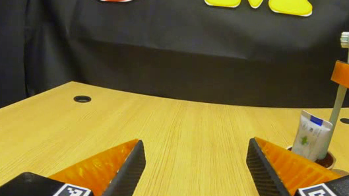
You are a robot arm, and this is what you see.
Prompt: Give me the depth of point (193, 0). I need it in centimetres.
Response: 54.5 centimetres

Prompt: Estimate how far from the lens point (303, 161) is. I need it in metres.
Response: 0.108 metres

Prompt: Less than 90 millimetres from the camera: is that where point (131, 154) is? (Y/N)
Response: N

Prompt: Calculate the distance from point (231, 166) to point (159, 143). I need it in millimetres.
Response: 134 millimetres

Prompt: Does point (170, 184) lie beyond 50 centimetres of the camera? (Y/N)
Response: N

